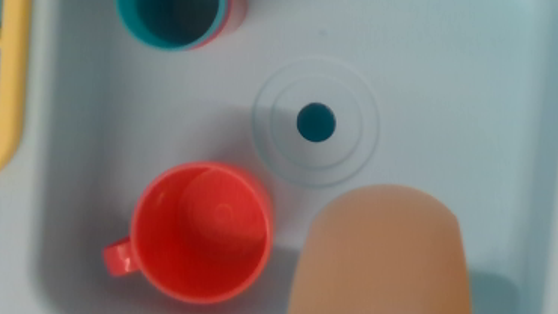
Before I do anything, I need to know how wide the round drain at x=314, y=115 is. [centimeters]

about 5.6 centimeters

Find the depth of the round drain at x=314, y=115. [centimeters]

about 41.7 centimeters

